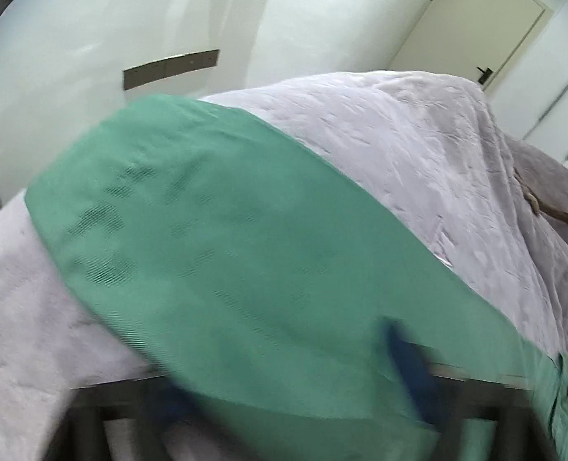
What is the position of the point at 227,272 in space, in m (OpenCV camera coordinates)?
(-0.031, 0.022, 0.135)

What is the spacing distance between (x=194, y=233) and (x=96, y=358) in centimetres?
9.0

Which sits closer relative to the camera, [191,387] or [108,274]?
[191,387]

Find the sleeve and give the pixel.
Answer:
[256, 259]

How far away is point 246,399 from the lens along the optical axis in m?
0.089

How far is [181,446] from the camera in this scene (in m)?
0.081

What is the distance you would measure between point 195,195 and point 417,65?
2.286m

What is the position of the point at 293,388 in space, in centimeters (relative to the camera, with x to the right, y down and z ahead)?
(0.3, 6.9, 9.7)

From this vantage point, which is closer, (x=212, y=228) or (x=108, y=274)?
(x=108, y=274)

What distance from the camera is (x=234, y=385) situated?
9.2 centimetres

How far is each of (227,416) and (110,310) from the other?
0.073 m

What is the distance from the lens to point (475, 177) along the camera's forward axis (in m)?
0.341

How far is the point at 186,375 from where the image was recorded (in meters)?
0.088

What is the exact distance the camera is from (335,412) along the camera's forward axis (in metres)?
0.094

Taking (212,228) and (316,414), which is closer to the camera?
(316,414)

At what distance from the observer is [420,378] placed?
0.229ft

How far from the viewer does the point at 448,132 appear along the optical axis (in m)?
0.353

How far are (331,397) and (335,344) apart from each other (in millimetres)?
28
